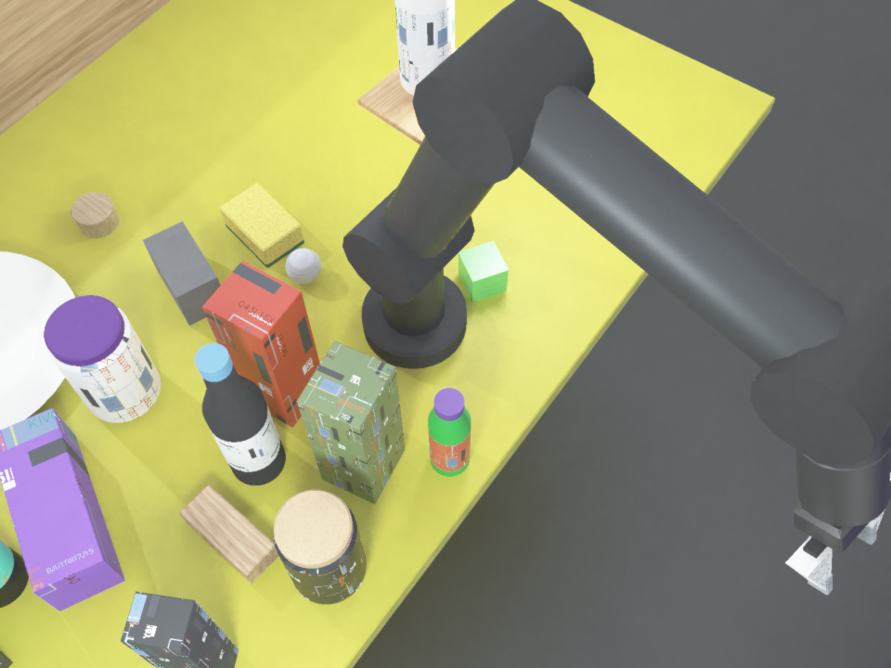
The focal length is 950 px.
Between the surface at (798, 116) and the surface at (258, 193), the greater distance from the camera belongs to the surface at (798, 116).
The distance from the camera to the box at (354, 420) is 85 cm.
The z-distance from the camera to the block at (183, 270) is 110 cm.
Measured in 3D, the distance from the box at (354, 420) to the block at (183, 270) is 36 cm.
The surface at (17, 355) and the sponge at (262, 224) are 32 cm apart.
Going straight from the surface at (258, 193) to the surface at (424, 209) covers 41 cm.
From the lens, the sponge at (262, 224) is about 116 cm away.
